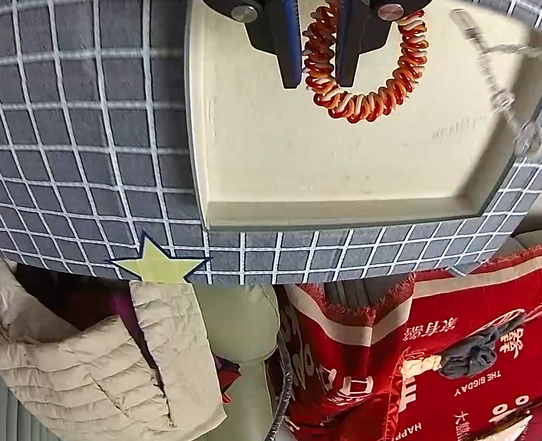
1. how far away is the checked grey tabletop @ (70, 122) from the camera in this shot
0.232 m
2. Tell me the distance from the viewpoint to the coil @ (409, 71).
0.110 m
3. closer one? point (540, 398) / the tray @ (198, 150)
the tray @ (198, 150)
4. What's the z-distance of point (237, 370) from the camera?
0.886 m
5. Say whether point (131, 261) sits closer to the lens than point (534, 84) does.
nope
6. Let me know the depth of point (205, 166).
0.272 m
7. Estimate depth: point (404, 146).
0.272 m
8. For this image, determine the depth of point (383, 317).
0.867 m
